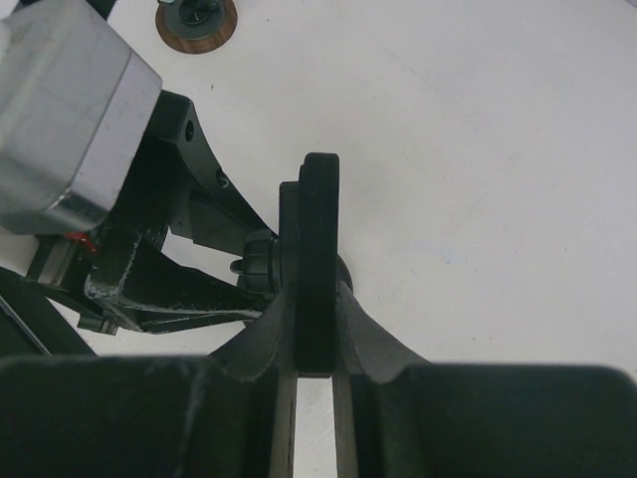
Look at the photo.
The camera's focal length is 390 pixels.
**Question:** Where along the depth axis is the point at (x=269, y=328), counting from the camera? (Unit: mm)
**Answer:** 97 mm

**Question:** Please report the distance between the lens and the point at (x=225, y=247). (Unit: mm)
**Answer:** 202 mm

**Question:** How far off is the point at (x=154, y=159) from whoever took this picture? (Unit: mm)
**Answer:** 147 mm

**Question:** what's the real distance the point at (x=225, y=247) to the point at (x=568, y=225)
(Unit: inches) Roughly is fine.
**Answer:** 14 in

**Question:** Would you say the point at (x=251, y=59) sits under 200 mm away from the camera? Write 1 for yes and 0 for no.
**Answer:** 0

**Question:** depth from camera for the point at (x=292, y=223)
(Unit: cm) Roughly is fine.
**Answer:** 18 cm

